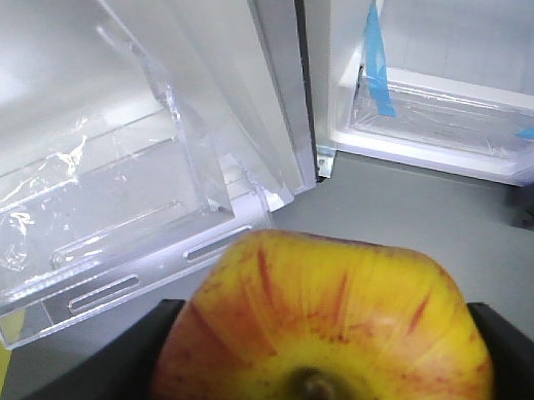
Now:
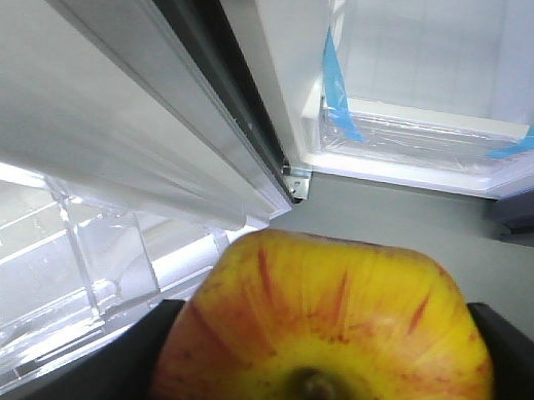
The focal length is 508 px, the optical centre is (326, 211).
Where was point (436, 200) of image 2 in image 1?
[459, 184]
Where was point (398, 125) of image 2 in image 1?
[435, 98]
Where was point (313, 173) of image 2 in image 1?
[337, 152]
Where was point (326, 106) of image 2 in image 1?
[365, 75]
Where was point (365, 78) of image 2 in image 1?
[396, 57]
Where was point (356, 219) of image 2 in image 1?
[378, 200]
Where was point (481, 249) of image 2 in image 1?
[501, 235]
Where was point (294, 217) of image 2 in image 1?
[318, 194]
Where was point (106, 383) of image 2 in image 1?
on the gripper
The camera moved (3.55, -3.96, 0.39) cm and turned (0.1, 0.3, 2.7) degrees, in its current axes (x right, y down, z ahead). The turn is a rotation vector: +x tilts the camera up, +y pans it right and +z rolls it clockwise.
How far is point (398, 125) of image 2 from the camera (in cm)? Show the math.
Same point in image 1: (435, 98)
Lens distortion: small
Without the rotation = (435, 98) rotated by (-0.1, -0.3, -2.7) degrees = (427, 94)
Shift in y = 94 - 125 = -31 px
Pixels from centre = 94 - 211 = -117 px
Depth = (focal length × move down - pixels from centre × move ahead) / shift = (508 × (-3.96) - (-117) × 0.39) / (-31) = (-2011.68 - (-45.63)) / (-31) = -1966.05 / (-31) = 63.4 cm
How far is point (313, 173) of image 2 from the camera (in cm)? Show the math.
Same point in image 1: (337, 152)
Lens distortion: small
Without the rotation = (337, 152) rotated by (-0.1, -0.3, -2.7) degrees = (332, 153)
Shift in y = 153 - 173 = -20 px
Pixels from centre = 153 - 211 = -58 px
Depth = (focal length × move down - pixels from centre × move ahead) / shift = (508 × (-3.96) - (-58) × 0.39) / (-20) = (-2011.68 - (-22.62)) / (-20) = -1989.06 / (-20) = 99.5 cm
